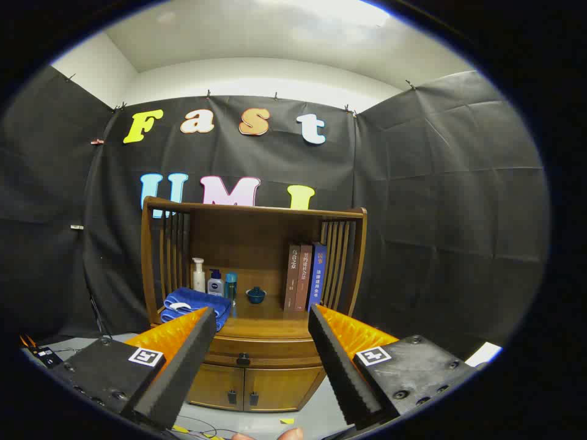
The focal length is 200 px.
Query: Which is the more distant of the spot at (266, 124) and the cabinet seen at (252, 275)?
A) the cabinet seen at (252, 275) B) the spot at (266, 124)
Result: B
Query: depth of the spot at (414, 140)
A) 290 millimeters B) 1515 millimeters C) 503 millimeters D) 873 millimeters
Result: D
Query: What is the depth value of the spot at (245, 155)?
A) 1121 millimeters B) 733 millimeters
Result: A
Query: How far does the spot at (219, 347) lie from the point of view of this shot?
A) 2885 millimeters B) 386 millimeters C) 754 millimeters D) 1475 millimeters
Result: B
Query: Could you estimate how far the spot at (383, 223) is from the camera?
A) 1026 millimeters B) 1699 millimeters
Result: A
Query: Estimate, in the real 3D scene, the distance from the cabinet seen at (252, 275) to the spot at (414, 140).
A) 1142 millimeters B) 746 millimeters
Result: A
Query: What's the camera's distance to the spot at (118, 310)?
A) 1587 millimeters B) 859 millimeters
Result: B
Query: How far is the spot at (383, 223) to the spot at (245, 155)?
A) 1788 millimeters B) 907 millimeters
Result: B
